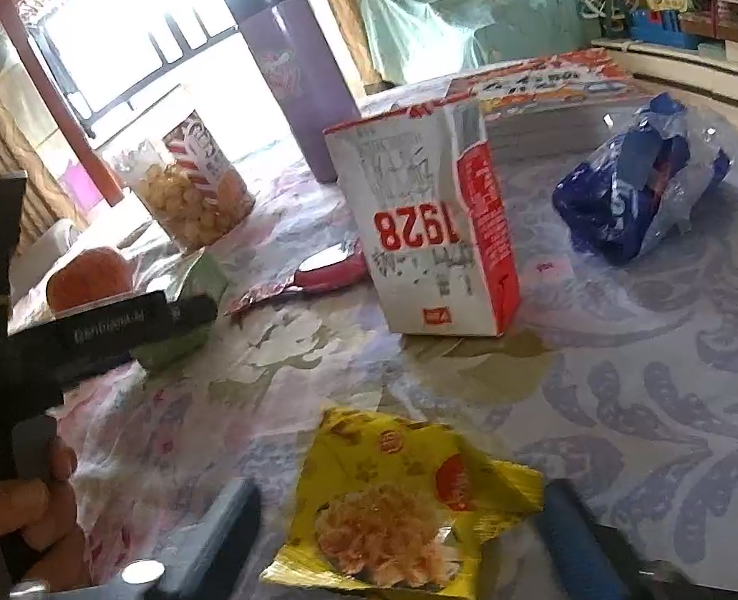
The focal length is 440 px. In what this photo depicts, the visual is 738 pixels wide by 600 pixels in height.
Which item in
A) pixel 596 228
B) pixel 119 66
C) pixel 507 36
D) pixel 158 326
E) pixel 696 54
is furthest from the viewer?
pixel 119 66

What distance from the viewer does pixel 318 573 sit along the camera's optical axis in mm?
80

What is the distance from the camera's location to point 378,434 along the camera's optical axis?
94 millimetres

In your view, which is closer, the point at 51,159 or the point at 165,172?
the point at 165,172

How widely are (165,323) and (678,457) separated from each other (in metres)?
0.207

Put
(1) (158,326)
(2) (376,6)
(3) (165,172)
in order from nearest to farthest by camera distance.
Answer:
(1) (158,326)
(3) (165,172)
(2) (376,6)

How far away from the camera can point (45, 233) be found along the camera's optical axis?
178.1cm

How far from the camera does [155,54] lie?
8.887 ft

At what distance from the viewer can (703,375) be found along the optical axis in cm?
10.7

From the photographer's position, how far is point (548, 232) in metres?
0.196

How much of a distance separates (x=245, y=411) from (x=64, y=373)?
8.2 centimetres

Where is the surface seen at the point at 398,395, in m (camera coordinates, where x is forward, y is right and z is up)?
(0.155, 0.010, -0.034)

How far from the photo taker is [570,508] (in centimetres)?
8.3

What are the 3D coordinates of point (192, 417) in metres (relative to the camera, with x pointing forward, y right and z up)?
(0.197, -0.086, -0.054)

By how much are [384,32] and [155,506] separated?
84.08 inches

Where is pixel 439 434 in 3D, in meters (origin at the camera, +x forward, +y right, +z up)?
(0.091, 0.015, -0.029)

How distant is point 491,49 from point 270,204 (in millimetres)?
1322

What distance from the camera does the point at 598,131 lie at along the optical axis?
0.242 m

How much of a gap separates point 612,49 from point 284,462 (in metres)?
1.688

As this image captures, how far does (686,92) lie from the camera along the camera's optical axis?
1.018 metres

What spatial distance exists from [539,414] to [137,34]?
3682 mm

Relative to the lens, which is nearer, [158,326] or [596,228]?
[596,228]

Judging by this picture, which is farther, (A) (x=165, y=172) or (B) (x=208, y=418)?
(A) (x=165, y=172)
